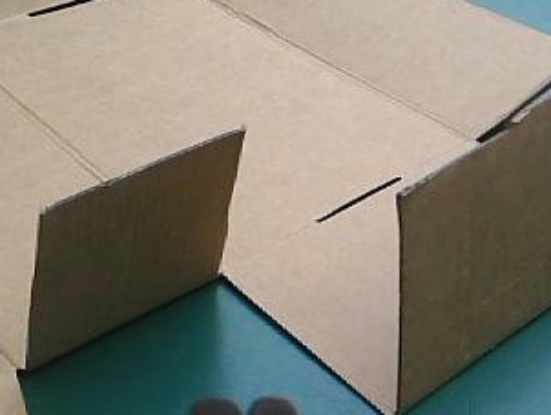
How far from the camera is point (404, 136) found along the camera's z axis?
503 mm

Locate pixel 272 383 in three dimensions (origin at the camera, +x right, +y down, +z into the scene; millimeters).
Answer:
(-1, 69, 355)

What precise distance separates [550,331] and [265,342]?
0.397 feet

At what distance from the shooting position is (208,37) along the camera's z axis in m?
0.584

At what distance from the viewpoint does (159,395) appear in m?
0.346

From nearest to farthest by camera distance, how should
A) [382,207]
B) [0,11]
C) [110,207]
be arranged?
[110,207] < [382,207] < [0,11]

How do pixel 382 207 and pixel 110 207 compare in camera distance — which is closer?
pixel 110 207

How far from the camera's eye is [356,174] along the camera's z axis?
0.472 m

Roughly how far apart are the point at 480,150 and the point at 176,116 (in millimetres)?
227

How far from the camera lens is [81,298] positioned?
1.124ft

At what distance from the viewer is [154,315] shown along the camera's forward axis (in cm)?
38.0

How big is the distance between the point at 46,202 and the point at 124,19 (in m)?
0.201

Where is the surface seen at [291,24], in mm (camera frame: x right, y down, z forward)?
(10, -121, 600)

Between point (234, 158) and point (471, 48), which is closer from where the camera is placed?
point (234, 158)

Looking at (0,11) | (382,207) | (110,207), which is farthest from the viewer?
(0,11)

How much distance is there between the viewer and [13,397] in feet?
1.111

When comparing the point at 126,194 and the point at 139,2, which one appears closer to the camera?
the point at 126,194

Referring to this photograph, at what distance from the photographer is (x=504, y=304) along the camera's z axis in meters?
0.371

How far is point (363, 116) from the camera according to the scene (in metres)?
0.518

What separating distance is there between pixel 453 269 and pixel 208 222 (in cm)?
10.0

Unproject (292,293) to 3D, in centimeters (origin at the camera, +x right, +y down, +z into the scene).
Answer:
(0.8, 3.8, 39.5)

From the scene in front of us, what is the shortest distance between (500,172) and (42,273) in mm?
170

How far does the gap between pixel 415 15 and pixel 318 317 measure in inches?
10.94
